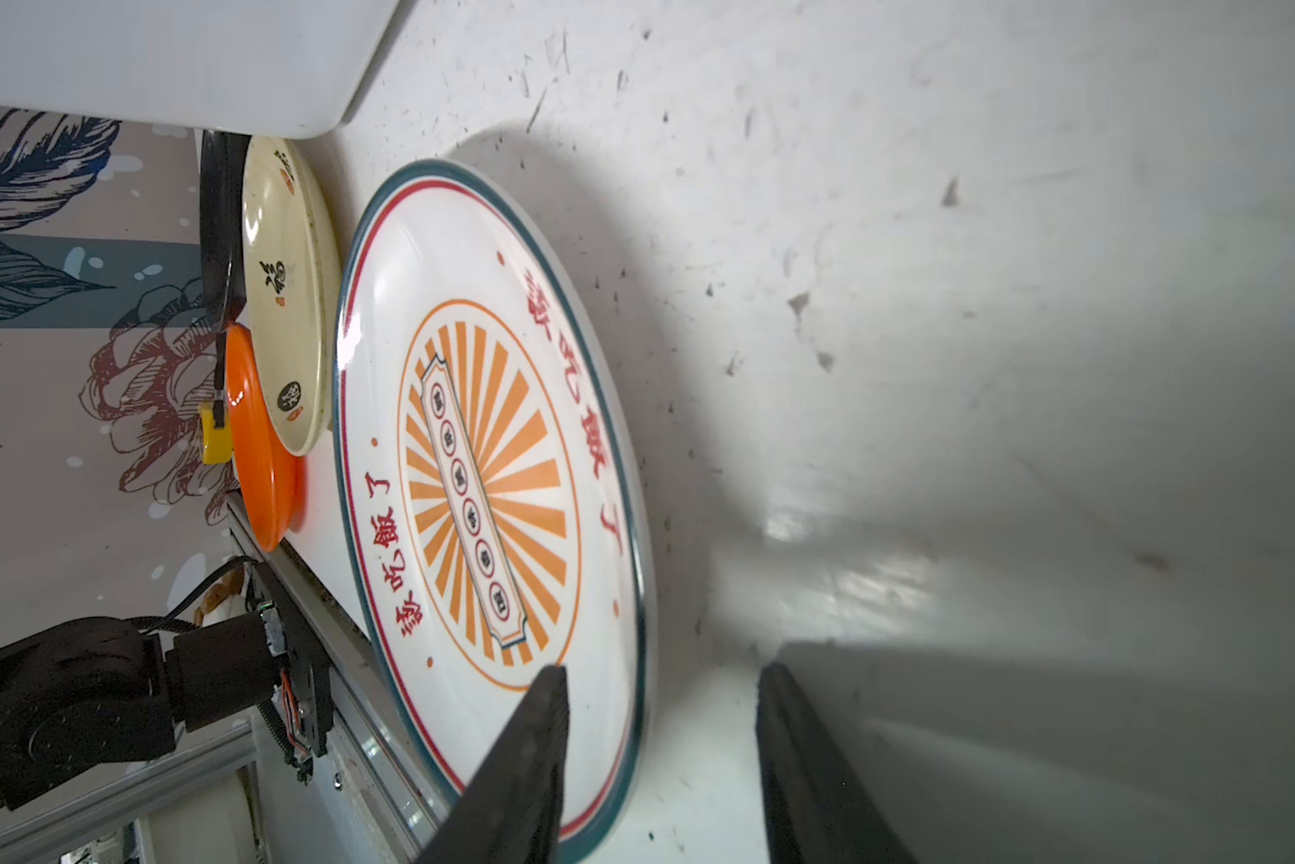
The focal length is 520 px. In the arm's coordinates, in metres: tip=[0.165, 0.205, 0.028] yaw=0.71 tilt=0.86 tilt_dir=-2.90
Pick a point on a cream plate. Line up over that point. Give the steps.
Cream plate: pixel (293, 269)
Where the gripper would land: (715, 652)
Gap right in the image ≈ -0.296 m
Gap up in the image ≈ 0.094 m
Image right, in the arm's axes = (cos(yaw), sin(yaw)) = (cos(0.71), sin(0.71)) = (0.758, 0.652)
Image up, in the arm's axes = (-sin(yaw), cos(yaw)) = (-0.652, 0.758)
Move = gap right · image right + gap up · image up = -0.296 · (0.758, 0.652) + 0.094 · (-0.652, 0.758) = (-0.286, -0.122) m
Target = tip + move = (0.165, 0.205) + (-0.286, -0.122) = (-0.121, 0.083) m
Distance to move = √((-0.286)² + (-0.122)²) = 0.311 m
Lined up before the move (within 0.02 m)? 0.311 ≥ 0.02, so no
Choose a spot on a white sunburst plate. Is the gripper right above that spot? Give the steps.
White sunburst plate: pixel (488, 483)
Where the gripper would land: (715, 652)
Gap right in the image ≈ -0.079 m
Gap up in the image ≈ 0.019 m
Image right, in the arm's axes = (cos(yaw), sin(yaw)) = (cos(0.71), sin(0.71)) = (0.758, 0.652)
Image up, in the arm's axes = (-sin(yaw), cos(yaw)) = (-0.652, 0.758)
Move = gap right · image right + gap up · image up = -0.079 · (0.758, 0.652) + 0.019 · (-0.652, 0.758) = (-0.072, -0.037) m
Target = tip + move = (0.165, 0.205) + (-0.072, -0.037) = (0.093, 0.168) m
Distance to move = √((-0.072)² + (-0.037)²) = 0.081 m
Lined up (within 0.02 m)? 0.081 ≥ 0.02, so no
